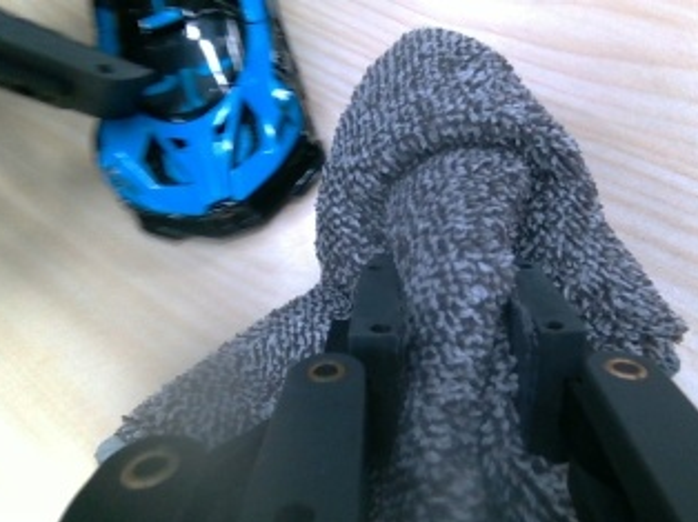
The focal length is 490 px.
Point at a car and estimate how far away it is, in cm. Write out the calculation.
Location: (212, 154)
Edge pixels: (102, 119), (307, 116)
Size in pixels = √((307 − 102)² + (119 − 116)²) = 205 px
Real size ≈ 6.4 cm
Distance = focal length × real size / size in pixels = 490 × 6.4 / 205 = 15.3 cm
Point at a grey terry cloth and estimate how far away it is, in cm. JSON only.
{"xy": [459, 192], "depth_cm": 9.4}
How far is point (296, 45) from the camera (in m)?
0.185
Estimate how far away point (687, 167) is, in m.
0.146
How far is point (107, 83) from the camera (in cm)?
13.9
